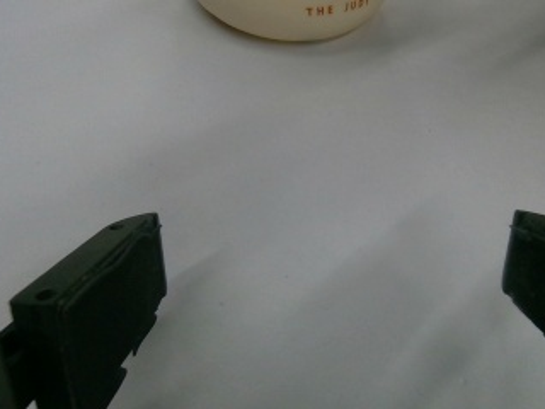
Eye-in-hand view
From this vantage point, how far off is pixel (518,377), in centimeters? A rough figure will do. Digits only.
10

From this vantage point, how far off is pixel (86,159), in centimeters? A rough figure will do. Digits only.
14

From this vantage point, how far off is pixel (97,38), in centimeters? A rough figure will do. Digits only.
17

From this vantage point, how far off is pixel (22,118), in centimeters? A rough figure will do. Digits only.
15

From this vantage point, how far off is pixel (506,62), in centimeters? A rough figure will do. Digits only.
18

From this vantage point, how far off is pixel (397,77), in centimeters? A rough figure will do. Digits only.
17

